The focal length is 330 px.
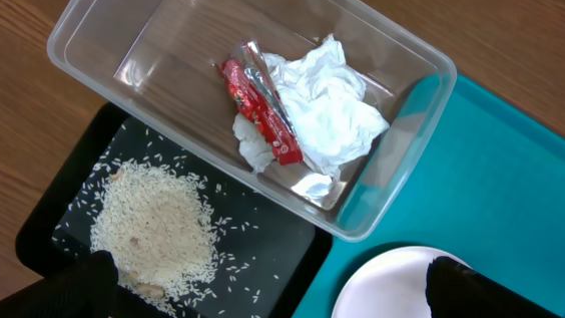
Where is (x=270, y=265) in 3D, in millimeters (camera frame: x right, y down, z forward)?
(-13, 117, 361)

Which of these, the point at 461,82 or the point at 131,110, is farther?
the point at 461,82

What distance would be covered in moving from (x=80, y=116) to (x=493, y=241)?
49.3 cm

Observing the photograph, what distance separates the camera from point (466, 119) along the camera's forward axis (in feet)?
1.281

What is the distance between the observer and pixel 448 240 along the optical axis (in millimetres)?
380

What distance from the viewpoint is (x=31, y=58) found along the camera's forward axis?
352 millimetres

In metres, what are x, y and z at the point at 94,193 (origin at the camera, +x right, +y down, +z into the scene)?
(-0.205, 0.037, 0.347)

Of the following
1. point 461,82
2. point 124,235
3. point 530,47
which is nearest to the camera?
point 124,235

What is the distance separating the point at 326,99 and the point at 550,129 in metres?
0.287

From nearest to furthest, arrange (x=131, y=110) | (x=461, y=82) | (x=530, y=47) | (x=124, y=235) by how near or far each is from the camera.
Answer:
1. (x=131, y=110)
2. (x=124, y=235)
3. (x=461, y=82)
4. (x=530, y=47)

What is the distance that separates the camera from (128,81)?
35.8cm

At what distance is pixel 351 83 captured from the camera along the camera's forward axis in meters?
0.349

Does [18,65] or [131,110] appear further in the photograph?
[18,65]

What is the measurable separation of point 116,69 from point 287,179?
224 mm

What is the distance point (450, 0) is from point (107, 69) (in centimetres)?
41.1

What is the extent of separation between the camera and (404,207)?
0.378 meters

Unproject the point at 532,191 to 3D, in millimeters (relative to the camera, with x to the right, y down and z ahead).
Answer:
(298, 38, 392)

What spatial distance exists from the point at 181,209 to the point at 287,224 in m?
0.117

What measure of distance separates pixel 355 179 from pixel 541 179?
9.07 inches

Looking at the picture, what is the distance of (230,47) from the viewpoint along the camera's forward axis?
37.3 cm

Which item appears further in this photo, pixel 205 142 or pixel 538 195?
pixel 538 195

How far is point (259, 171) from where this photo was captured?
13.74 inches

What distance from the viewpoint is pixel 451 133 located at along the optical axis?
388mm
